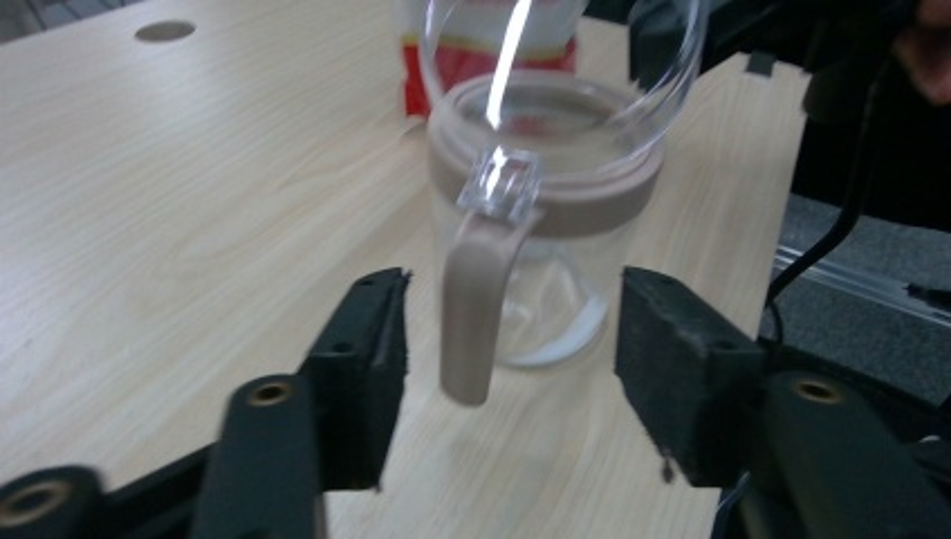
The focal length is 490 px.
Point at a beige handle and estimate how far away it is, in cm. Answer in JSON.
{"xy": [490, 239], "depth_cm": 13.1}
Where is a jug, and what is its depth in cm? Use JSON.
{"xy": [557, 171], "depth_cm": 14.3}
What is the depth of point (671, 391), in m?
0.080
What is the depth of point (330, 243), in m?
0.257
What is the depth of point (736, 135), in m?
0.348
